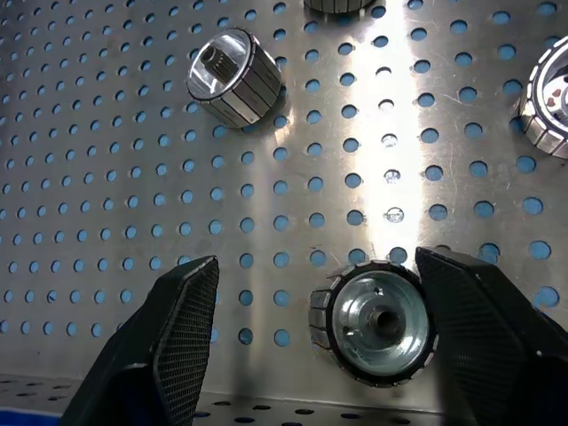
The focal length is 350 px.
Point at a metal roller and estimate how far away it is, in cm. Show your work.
Pixel: (233, 77)
Edges: (203, 46), (267, 110)
Apparent size = √((267 − 203)² + (110 − 46)²) = 91 px
Real size ≈ 3.7 cm
Distance from the camera = focal length × real size ÷ apparent size = 350 × 3.7 ÷ 91 = 14.2 cm
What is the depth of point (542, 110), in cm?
10.9
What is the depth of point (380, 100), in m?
0.145
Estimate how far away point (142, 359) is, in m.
0.061
